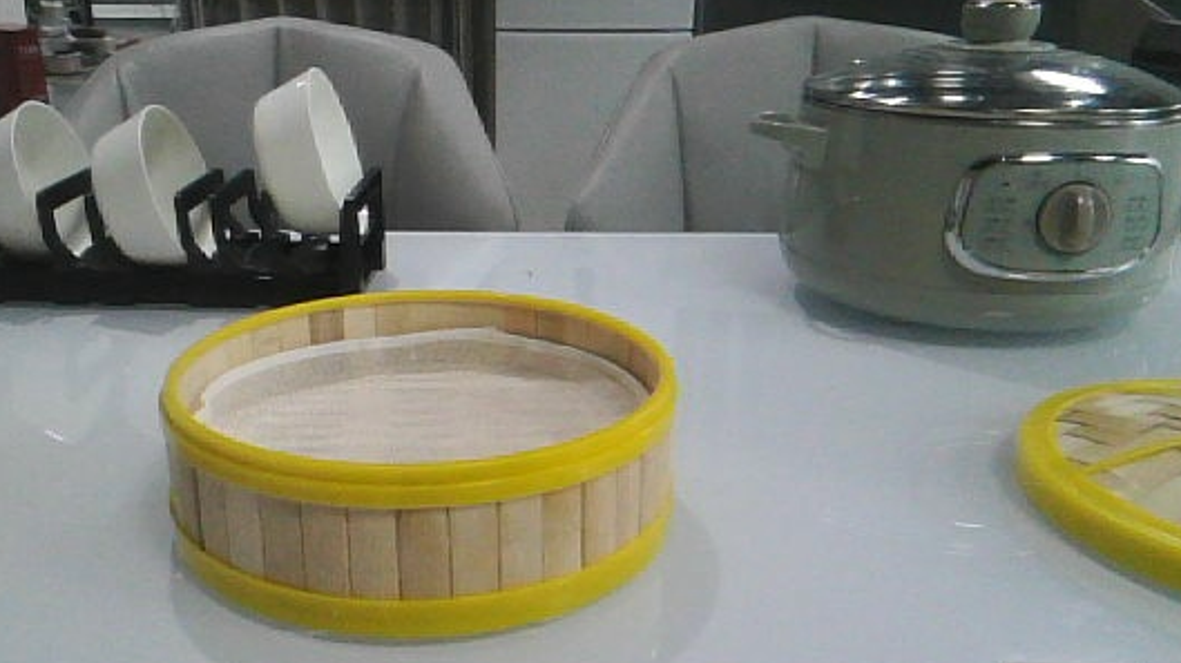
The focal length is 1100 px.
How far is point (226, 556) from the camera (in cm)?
41.5
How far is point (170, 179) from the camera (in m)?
0.830
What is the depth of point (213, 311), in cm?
75.8
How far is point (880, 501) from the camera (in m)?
0.505
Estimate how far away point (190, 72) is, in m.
1.091
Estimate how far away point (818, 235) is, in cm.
71.1
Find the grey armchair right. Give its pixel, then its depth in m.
(684, 139), 1.083 m
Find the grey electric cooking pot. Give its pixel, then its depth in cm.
(996, 179), 62.8 cm
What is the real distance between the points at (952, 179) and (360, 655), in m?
0.463
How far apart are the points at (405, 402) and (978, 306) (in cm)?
36.1
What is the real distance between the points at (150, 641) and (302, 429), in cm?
13.3
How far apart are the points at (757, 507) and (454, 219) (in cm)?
57.3
